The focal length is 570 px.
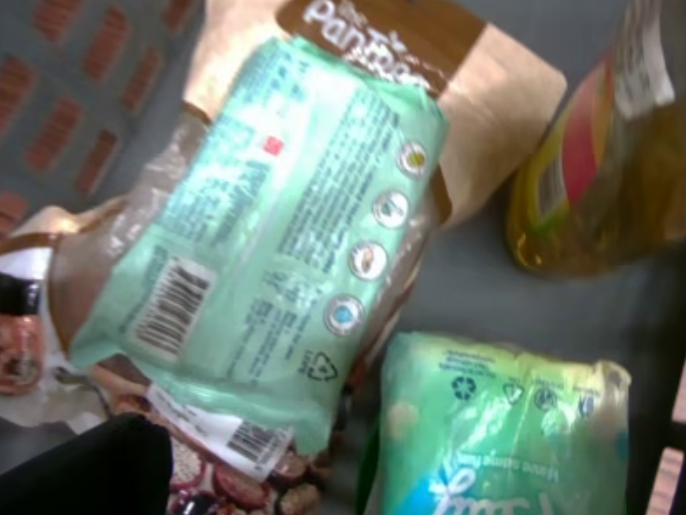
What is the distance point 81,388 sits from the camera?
0.655 ft

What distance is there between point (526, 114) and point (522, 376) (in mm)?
153

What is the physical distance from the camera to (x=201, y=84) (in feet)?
0.683

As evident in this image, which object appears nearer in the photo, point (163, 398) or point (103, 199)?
point (163, 398)

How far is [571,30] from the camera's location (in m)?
0.244

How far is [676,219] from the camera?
12.9 centimetres

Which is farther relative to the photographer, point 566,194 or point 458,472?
point 566,194

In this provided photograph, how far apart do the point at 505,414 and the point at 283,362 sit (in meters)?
0.084

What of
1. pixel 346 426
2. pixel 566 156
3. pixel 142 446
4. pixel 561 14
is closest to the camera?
pixel 142 446

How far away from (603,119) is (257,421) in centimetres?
13.6

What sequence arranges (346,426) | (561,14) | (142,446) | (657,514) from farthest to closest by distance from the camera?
(561,14) → (346,426) → (657,514) → (142,446)

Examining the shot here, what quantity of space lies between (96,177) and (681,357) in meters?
0.229

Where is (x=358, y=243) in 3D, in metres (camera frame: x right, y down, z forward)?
(0.006, -0.005, 0.185)

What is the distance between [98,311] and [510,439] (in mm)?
131

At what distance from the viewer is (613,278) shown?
8.63 inches

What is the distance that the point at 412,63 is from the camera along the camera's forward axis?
221 mm

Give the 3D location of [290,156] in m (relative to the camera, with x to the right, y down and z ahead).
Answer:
(-0.016, -0.033, 0.187)

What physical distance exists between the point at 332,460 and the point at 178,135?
0.420 feet

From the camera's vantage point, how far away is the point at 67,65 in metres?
0.196

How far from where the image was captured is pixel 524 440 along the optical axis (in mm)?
107

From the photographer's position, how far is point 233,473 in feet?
0.659

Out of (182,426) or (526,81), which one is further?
(526,81)

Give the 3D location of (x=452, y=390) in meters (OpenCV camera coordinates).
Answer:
(0.022, 0.026, 0.111)
